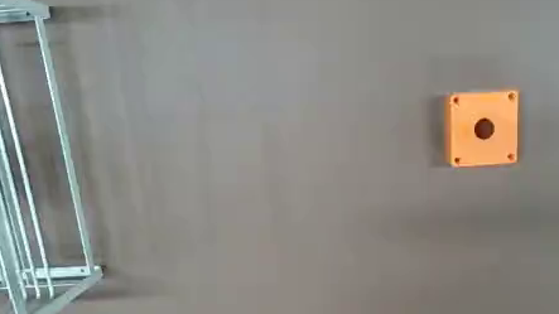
Q: The orange box — how wide is it in reality?
A: around 77 millimetres
Q: What depth would a depth sensor at the camera report for the orange box?
A: around 522 millimetres
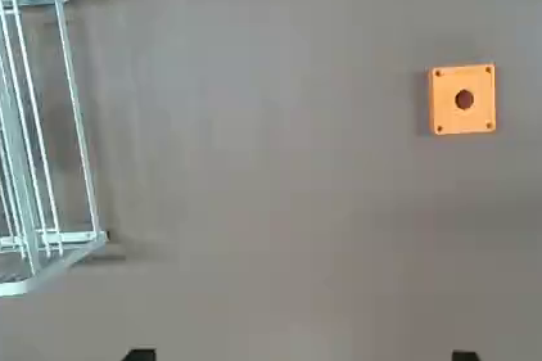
Q: What depth would a depth sensor at the camera report for the orange box?
A: around 579 millimetres
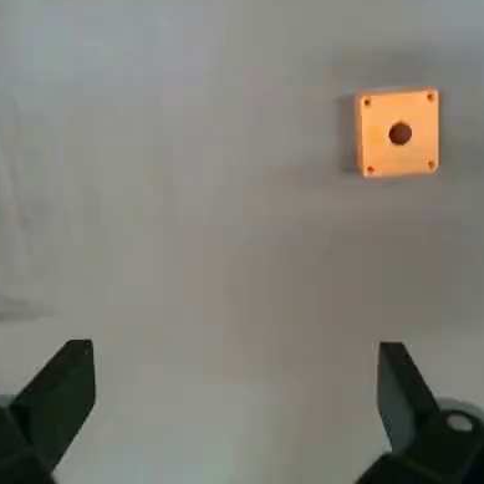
Q: What depth would a depth sensor at the camera report for the orange box?
A: around 450 millimetres
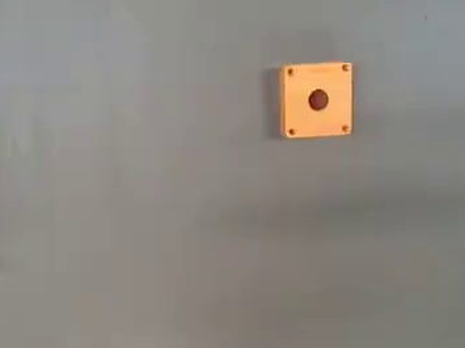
Q: What depth would a depth sensor at the camera report for the orange box?
A: around 546 millimetres
